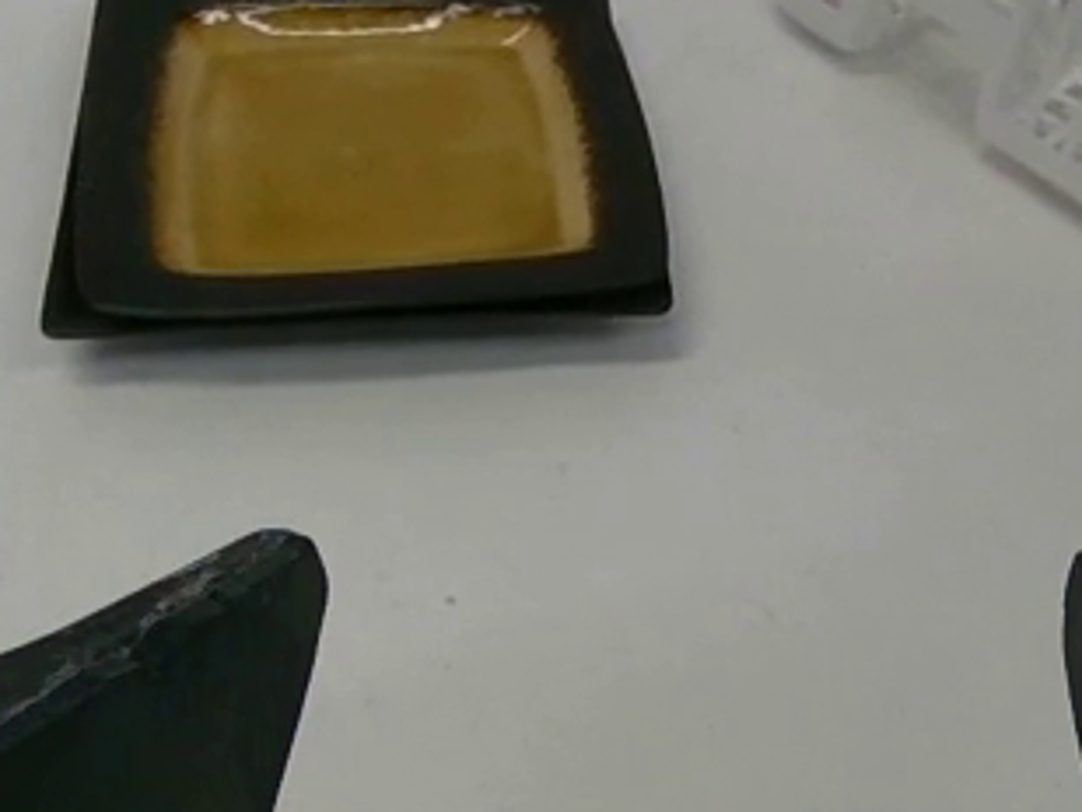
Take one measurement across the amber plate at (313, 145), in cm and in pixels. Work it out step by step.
Physical size ≈ 20.0 cm
Edge pixels: (75, 155), (645, 132)
Size in pixels = sqrt((645 - 75)^2 + (155 - 132)^2) = 570 px
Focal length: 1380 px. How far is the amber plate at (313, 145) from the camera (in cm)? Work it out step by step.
Distance = focal length * physical size / size in pixels = 1380 * 20.0 / 570 = 48.4 cm
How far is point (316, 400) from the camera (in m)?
0.462
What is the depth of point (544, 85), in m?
0.550
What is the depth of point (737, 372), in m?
0.500
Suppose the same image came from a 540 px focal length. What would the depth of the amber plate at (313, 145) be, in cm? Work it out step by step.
Distance = focal length * physical size / size in pixels = 540 * 20.0 / 570 = 18.9 cm
